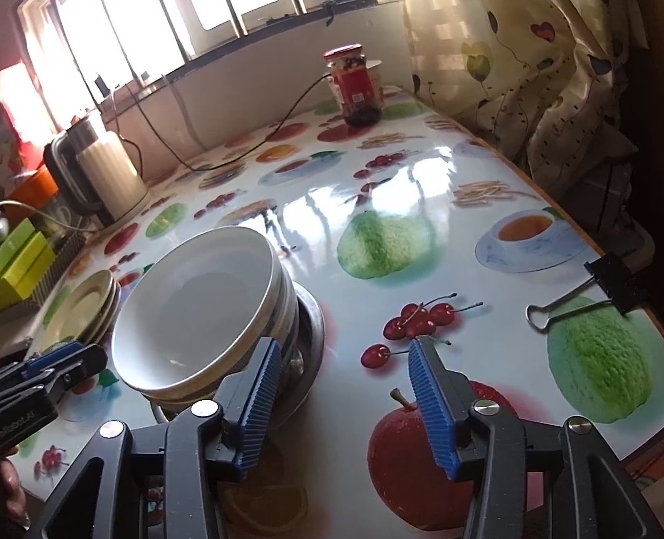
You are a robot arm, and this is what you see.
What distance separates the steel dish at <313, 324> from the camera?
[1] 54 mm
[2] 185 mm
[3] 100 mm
[2]
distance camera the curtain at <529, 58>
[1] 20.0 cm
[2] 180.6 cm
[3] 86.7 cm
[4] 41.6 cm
[4]
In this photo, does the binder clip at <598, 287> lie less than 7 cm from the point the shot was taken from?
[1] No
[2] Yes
[1]
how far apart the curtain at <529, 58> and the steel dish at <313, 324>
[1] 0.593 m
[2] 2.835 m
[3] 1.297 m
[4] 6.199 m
[1]
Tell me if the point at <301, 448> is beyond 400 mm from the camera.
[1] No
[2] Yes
[1]
